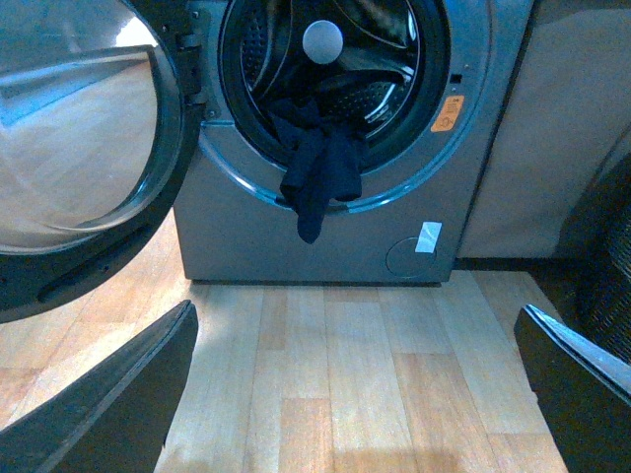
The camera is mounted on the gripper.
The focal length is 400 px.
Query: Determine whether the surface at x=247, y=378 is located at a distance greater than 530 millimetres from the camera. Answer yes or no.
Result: Yes.
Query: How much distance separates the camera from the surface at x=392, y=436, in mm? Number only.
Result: 669
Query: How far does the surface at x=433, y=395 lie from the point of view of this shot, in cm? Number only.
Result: 74.0
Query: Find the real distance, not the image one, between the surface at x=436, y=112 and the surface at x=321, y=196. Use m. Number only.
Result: 0.264
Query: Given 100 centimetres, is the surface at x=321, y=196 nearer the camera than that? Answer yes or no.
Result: Yes.
